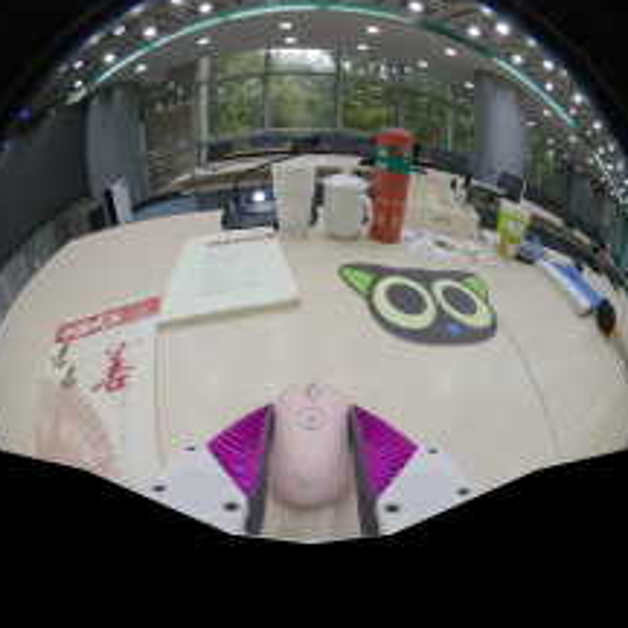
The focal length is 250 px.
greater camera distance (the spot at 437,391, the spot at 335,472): The spot at 437,391.
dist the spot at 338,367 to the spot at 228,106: 538 centimeters.
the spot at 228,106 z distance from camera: 338 centimeters.
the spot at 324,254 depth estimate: 42 centimeters.
